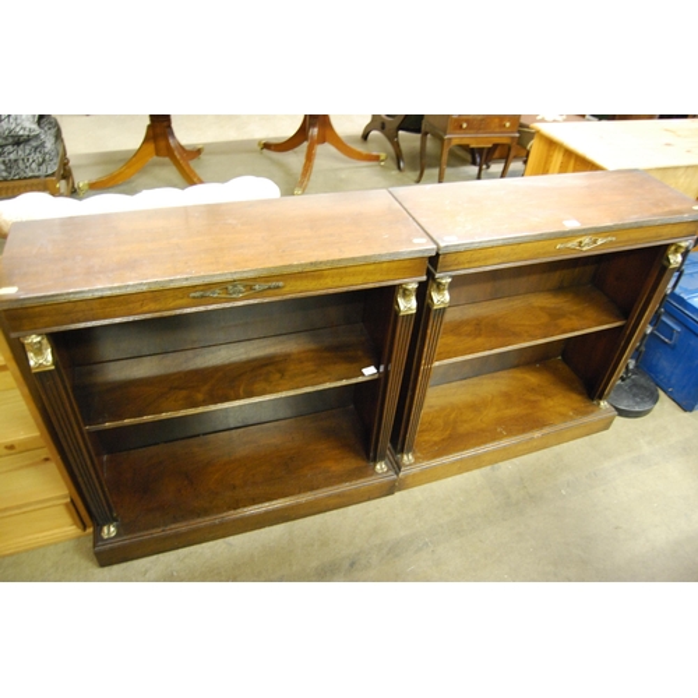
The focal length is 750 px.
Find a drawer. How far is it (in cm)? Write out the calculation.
Pixel: (482, 123)
Endpoints: (448, 124), (518, 123)
Size in pixels = √((518 − 448)² + (124 − 123)²) = 70 px
Real size ≈ 37.8 cm
Depth = focal length × real size / size in pixels = 750 × 37.8 / 70 = 405.0 cm
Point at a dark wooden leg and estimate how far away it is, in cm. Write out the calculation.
Pixel: (419, 362)
Endpoints: (401, 466), (441, 277)
Size in pixels = √((441 − 401)² + (466 − 277)²) = 193 px
Real size ≈ 63.9 cm
Depth = focal length × real size / size in pixels = 750 × 63.9 / 193 = 248.3 cm
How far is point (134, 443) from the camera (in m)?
2.689
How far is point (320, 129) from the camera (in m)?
4.458
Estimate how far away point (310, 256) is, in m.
2.206
